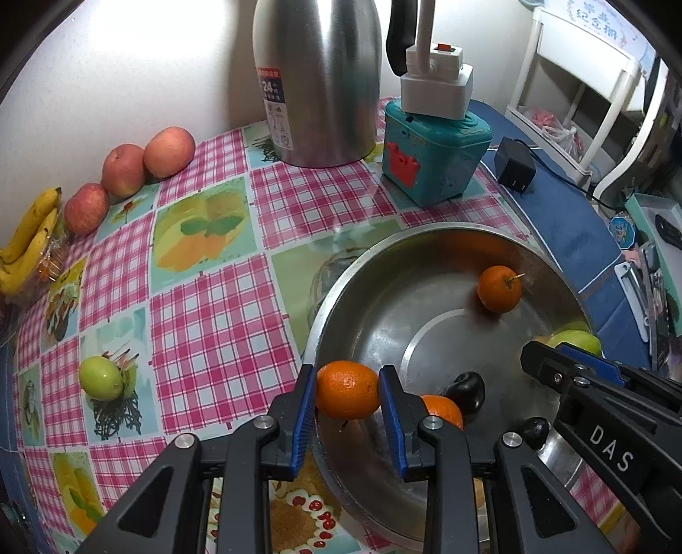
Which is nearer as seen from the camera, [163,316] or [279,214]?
[163,316]

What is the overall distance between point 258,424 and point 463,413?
13.4 cm

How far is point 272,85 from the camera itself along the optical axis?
196 millimetres

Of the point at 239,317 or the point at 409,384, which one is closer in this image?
the point at 409,384

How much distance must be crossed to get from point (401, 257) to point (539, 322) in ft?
0.447

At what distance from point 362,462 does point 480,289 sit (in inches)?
5.86

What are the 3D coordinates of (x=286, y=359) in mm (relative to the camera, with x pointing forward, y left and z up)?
(177, 38, -58)

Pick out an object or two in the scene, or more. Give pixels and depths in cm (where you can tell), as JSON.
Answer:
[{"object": "teal box", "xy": [433, 159], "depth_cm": 18.9}, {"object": "steel kettle", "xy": [318, 79], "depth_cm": 18.9}, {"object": "steel bowl", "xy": [427, 239], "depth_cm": 18.9}, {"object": "small green fruit", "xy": [101, 378]}]

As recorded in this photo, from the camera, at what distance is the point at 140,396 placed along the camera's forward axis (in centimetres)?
16.0

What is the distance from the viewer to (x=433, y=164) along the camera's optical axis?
19.3cm

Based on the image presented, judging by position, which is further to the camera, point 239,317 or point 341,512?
point 239,317

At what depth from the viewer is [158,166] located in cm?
26.3

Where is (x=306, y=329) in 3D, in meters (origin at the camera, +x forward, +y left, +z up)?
(0.187, 0.025, -0.038)

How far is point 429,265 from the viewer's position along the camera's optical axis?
0.645 ft

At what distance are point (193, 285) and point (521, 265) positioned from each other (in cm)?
28.0

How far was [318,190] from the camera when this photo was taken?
253 millimetres

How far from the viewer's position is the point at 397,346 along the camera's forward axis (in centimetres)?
17.9

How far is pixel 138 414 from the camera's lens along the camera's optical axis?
0.498ft
